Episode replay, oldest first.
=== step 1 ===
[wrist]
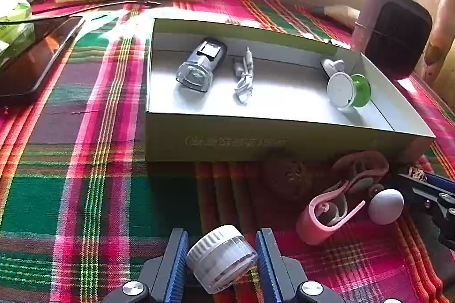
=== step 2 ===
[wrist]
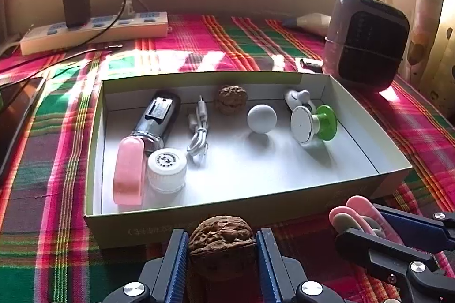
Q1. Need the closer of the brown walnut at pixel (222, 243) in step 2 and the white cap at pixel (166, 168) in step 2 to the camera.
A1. the brown walnut

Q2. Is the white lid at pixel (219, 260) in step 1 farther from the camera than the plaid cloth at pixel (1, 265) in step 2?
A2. nope

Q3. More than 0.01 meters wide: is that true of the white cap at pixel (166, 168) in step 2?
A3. yep

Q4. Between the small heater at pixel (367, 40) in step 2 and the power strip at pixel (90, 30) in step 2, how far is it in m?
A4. 0.393 meters

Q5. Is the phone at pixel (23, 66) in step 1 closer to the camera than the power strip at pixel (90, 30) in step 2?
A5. yep

